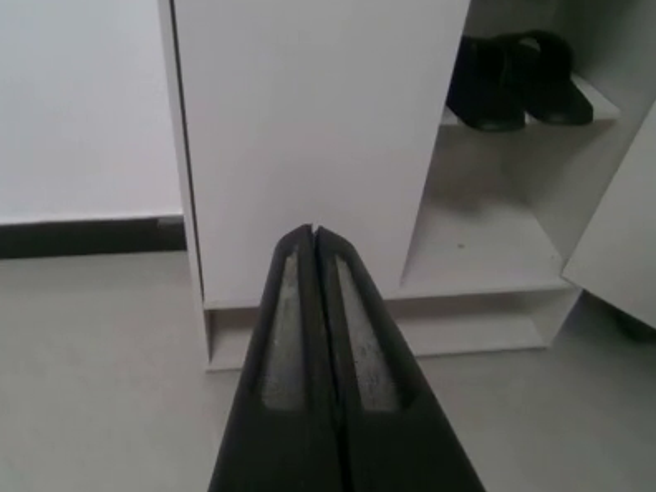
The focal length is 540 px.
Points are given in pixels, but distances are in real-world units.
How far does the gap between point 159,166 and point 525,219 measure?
1.917 feet

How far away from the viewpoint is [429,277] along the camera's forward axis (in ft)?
2.535

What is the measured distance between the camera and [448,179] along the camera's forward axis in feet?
3.053

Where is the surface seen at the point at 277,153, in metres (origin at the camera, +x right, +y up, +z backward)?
(-0.051, 0.091, -0.538)

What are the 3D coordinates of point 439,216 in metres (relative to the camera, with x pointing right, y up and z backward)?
(0.172, 0.046, -0.871)

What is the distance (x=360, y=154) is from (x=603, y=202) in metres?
0.332

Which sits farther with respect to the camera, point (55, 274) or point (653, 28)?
point (55, 274)

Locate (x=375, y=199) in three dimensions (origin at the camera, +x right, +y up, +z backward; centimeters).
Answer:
(5.0, 5.0, -60.8)

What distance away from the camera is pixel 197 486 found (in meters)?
0.668

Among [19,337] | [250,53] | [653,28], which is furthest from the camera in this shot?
[19,337]

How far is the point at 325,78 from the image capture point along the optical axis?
501 mm

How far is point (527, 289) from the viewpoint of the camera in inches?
30.65

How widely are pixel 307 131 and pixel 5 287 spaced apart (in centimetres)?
64.5

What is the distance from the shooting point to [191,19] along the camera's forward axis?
0.435 metres

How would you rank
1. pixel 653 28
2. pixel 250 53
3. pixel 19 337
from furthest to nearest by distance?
pixel 19 337 > pixel 653 28 > pixel 250 53

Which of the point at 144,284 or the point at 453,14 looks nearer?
the point at 453,14

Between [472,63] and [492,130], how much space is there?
5.95 inches

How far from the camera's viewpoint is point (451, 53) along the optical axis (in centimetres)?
51.7

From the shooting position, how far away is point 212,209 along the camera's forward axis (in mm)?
562

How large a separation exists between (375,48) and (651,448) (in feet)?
2.197

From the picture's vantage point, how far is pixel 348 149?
21.92 inches

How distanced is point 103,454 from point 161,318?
23.1cm

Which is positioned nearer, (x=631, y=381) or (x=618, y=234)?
(x=618, y=234)
